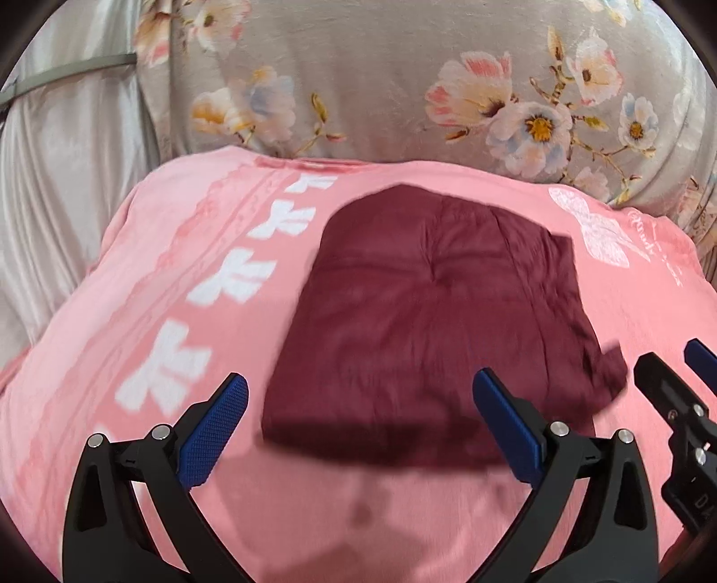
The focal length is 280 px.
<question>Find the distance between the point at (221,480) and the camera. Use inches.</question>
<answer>5.6</answer>
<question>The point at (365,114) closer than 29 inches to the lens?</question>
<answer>Yes</answer>
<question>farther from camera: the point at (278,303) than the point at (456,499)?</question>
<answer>Yes</answer>
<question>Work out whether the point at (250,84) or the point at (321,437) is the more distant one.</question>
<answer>point at (250,84)</answer>
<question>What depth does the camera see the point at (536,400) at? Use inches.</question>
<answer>4.6</answer>
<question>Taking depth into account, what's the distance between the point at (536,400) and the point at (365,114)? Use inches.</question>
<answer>21.6</answer>
